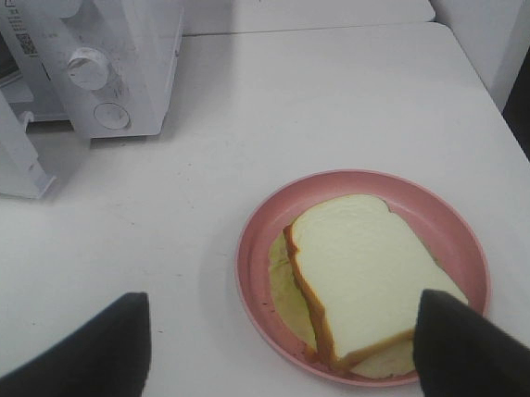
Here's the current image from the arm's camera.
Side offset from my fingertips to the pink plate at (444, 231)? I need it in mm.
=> Right 152 millimetres
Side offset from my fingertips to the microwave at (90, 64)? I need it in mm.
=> Left 172 millimetres
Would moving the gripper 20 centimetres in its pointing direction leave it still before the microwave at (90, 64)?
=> Yes
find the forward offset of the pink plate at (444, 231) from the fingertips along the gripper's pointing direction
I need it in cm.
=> 28.0 centimetres
